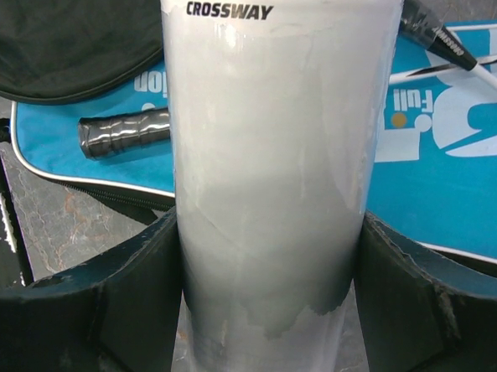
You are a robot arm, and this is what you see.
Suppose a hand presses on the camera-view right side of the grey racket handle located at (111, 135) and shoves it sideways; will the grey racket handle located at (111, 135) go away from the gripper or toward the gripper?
Away from the gripper.
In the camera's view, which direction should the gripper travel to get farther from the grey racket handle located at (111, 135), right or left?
Right.
